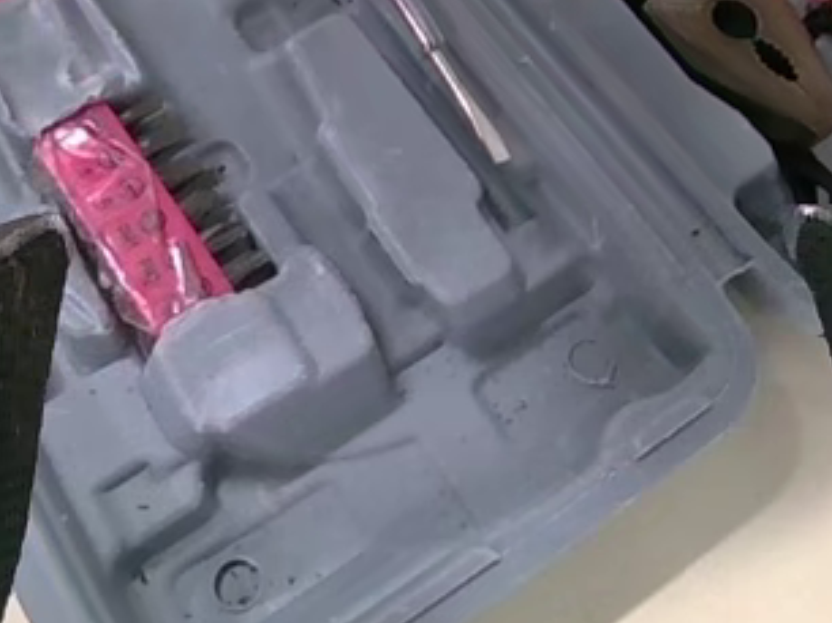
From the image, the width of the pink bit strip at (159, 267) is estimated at 1.7 cm.
